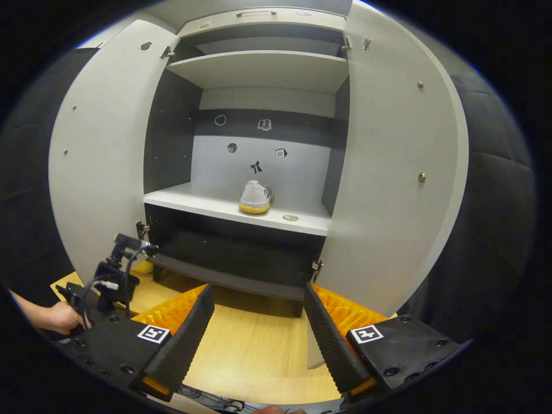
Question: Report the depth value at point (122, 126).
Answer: I'd say 25.1 centimeters.

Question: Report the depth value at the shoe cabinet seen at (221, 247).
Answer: I'd say 55.9 centimeters.

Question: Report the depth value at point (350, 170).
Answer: I'd say 28.7 centimeters.

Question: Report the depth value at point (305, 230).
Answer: I'd say 37.2 centimeters.

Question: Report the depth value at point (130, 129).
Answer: I'd say 27.8 centimeters.

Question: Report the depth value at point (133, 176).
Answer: I'd say 33.5 centimeters.

